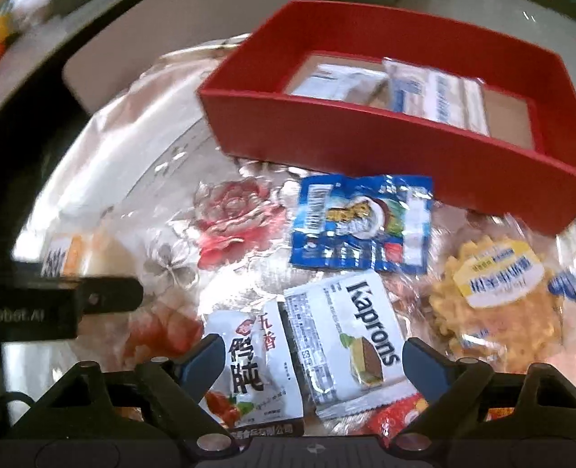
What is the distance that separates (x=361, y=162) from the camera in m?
0.22

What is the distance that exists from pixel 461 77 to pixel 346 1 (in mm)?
626

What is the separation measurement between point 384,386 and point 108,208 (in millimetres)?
271

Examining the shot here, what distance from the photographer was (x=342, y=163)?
0.746 feet

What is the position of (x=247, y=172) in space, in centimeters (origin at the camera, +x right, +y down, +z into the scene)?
(-3.3, -5.0, 26.9)

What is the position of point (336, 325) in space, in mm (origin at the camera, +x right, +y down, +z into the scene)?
(27, 51, 183)

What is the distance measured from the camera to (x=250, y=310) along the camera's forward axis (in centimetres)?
21.1

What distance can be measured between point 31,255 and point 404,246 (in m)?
0.34

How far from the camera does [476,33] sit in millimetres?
242

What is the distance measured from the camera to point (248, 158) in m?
0.27

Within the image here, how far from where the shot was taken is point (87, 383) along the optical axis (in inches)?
2.75

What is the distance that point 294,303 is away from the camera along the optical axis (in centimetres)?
19.8

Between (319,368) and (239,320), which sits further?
(239,320)

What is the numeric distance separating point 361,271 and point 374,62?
0.24m

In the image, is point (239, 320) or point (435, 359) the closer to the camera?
point (435, 359)

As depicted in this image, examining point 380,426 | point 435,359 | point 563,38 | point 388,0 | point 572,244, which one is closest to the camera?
point 435,359

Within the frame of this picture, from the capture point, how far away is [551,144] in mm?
230

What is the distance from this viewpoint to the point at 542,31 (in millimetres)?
837

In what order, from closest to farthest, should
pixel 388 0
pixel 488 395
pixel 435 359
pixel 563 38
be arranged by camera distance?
1. pixel 488 395
2. pixel 435 359
3. pixel 388 0
4. pixel 563 38

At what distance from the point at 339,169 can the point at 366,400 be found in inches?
6.09

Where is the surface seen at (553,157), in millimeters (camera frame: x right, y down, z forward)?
(228, -74, 222)

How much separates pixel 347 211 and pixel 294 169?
0.06m

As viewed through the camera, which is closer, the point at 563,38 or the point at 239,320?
the point at 239,320
